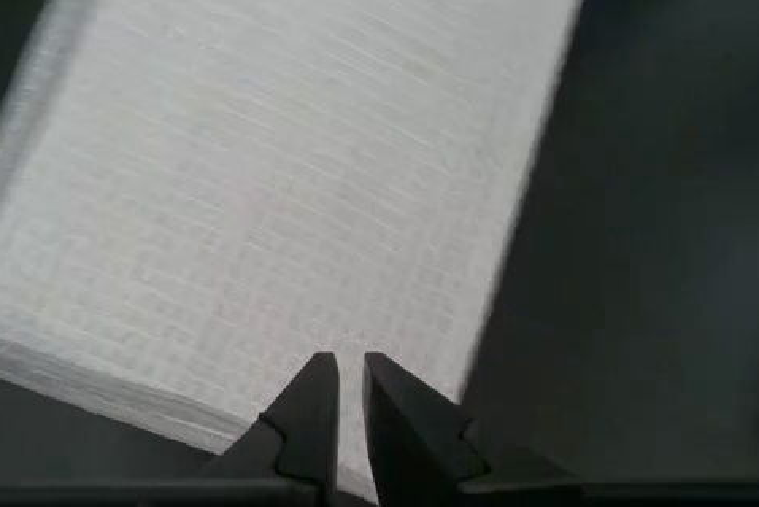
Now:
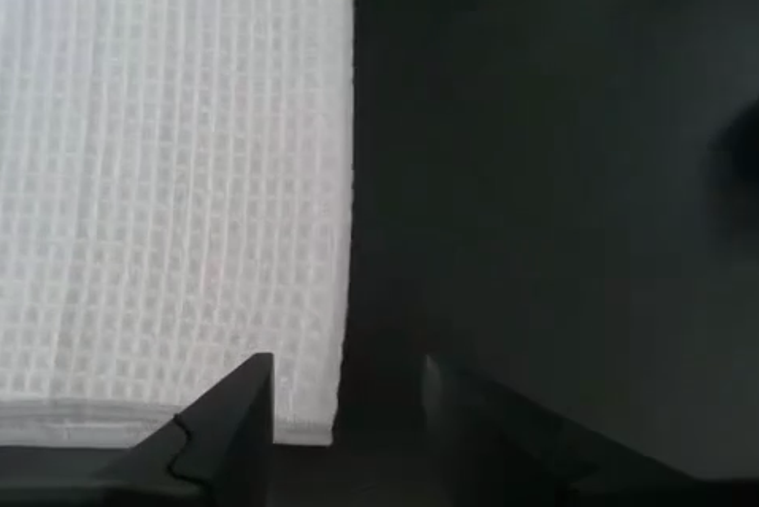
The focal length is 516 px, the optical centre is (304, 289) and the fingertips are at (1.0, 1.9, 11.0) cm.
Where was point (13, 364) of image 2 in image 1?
[147, 352]
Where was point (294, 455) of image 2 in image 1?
[351, 502]
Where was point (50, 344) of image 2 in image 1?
[184, 344]
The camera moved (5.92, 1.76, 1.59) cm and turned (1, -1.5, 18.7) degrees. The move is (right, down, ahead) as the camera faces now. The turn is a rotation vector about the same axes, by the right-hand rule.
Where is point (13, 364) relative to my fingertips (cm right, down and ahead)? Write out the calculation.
Same point in image 1: (147, 352)
Lens distortion: small
Corrected for the turn = (147, 352) rotated by (-1, 1.5, -18.7) degrees = (191, 405)
Shift in x = 191 − 13 = 178 px
Pixels from centre = 191 − 304 = -113 px
Depth = (focal length × move right − pixels from centre × move ahead) / shift = (516 × 5.92 − (-113) × 1.59) / 178 = (3054.72 − (-179.67)) / 178 = 3234.39 / 178 = 18.2 cm
Right of the camera = (x − centre x) × depth / focal length = (13 − 304) × 18.2 / 516 = -10.3 cm
Down from the camera = (y − centre y) × depth / focal length = (364 − 289) × 18.2 / 516 = 2.6 cm
From the fingertips = (right, down, depth) − fingertips = (-10.3, 2.6, 18.2) − (1.0, 1.9, 11.0) = (-11.3, 0.7, 7.2) cm
Between the fingers? no
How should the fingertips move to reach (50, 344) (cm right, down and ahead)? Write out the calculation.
Same point in image 1: (184, 344)
Lens distortion: small
Corrected for the turn = (184, 344) rotated by (-1, 1.5, -18.7) degrees = (223, 386)
Shift in x = 223 − 50 = 173 px
Pixels from centre = 223 − 304 = -81 px
Depth = (focal length × move right − pixels from centre × move ahead) / shift = (516 × 5.92 − (-81) × 1.59) / 173 = (3054.72 − (-128.79)) / 173 = 3183.51 / 173 = 18.4 cm
Right of the camera = (x − centre x) × depth / focal length = (50 − 304) × 18.4 / 516 = -9.1 cm
Down from the camera = (y − centre y) × depth / focal length = (344 − 289) × 18.4 / 516 = 2.0 cm
From the fingertips = (right, down, depth) − fingertips = (-9.1, 2.0, 18.4) − (1.0, 1.9, 11.0) = (-10.1, 0.1, 7.4) cm
Between the fingers? no
